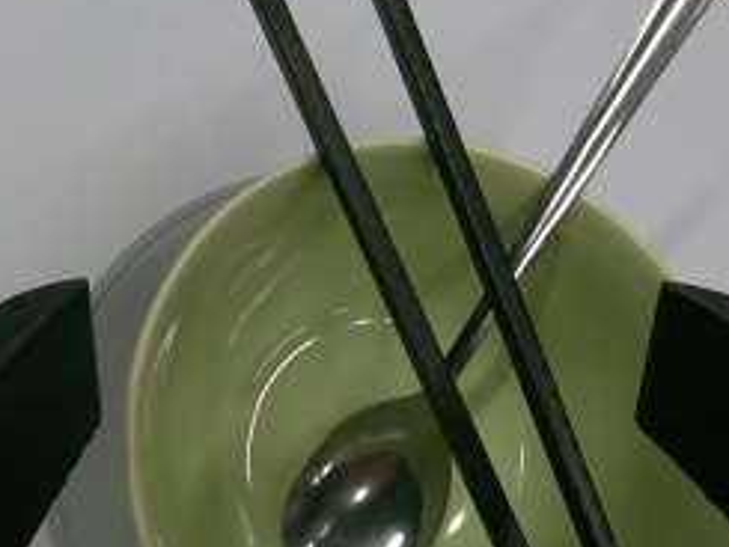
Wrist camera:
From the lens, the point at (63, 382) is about 8.0 cm away.
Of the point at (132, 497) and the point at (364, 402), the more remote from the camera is the point at (364, 402).
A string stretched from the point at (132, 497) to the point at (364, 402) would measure 8.2 cm.
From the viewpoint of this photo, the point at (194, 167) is 20.5 cm away.
